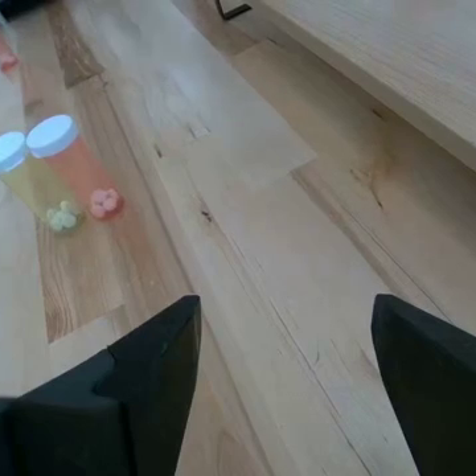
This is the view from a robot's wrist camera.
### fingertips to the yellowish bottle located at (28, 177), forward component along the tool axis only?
around 13.9 centimeters

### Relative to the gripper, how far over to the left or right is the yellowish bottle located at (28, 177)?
13.5 centimeters to the left

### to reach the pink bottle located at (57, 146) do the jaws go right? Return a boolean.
false

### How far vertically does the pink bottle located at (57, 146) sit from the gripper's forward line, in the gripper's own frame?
2.3 centimeters up

